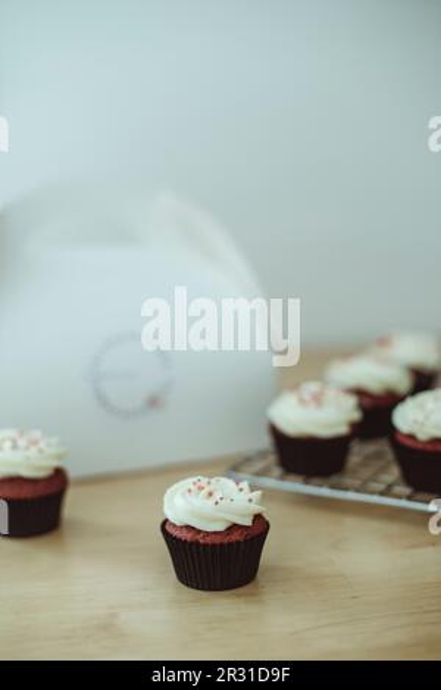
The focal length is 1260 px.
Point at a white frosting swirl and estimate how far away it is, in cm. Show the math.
Position in the image: (212, 503)
Edges: (163, 502), (263, 509)
Apparent size = sqrt((263 - 163)^2 + (509 - 502)^2) = 100 px
True size: about 6.3 cm
Distance from the camera = focal length * true size / apparent size = 1260 * 6.3 / 100 = 79.4 cm
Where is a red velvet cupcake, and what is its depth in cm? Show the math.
Position in the image: (213, 531)
Edges: (200, 477), (228, 589)
Apparent size = sqrt((228 - 200)^2 + (589 - 477)^2) = 115 px
True size: about 7.2 cm
Distance from the camera = focal length * true size / apparent size = 1260 * 7.2 / 115 = 78.9 cm
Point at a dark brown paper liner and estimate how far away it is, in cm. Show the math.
Position in the image: (215, 561)
Edges: (172, 561), (259, 562)
Apparent size = sqrt((259 - 172)^2 + (562 - 561)^2) = 87 px
True size: about 5.4 cm
Distance from the camera = focal length * true size / apparent size = 1260 * 5.4 / 87 = 78.2 cm
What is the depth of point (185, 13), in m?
1.124
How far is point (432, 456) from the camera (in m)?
0.910
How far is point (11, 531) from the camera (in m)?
0.866
